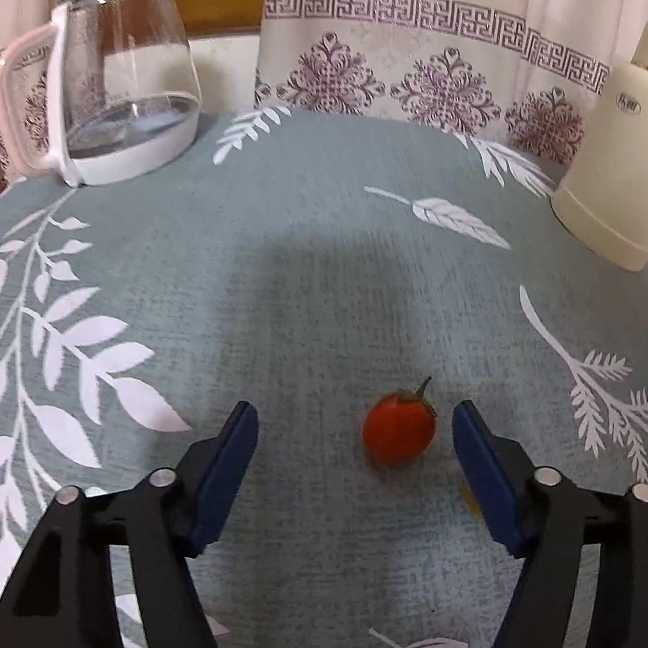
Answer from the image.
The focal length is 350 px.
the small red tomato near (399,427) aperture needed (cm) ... 3
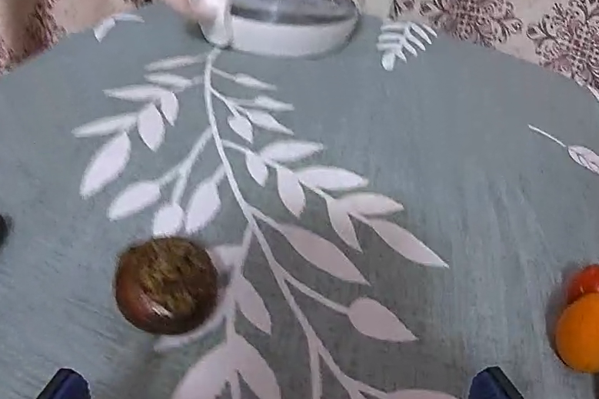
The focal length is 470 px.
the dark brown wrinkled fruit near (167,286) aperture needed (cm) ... 4
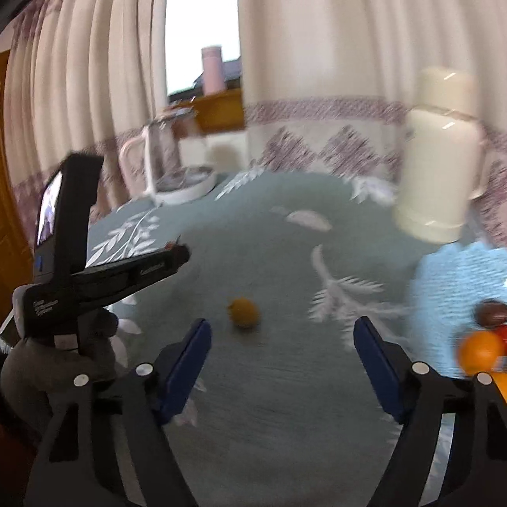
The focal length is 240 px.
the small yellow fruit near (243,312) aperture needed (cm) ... 3
